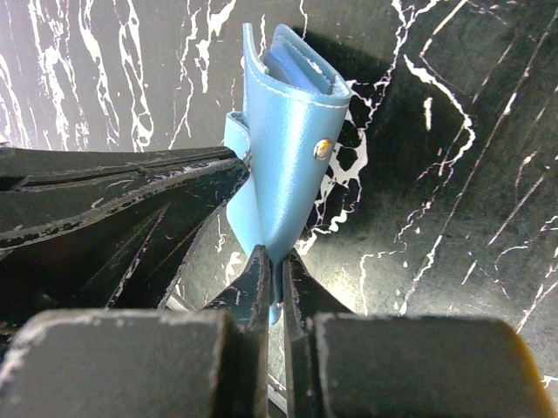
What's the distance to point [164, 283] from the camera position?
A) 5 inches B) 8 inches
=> A
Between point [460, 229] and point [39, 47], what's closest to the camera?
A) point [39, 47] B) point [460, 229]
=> B
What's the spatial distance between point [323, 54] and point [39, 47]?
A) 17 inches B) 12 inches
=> B
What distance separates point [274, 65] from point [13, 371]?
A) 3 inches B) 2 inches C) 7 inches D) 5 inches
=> D
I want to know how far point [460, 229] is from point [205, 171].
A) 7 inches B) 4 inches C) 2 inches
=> B
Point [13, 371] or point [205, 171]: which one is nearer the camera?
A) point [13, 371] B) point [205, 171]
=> A
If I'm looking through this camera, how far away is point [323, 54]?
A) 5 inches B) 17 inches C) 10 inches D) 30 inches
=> A
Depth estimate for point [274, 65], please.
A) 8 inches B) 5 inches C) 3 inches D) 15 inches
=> B
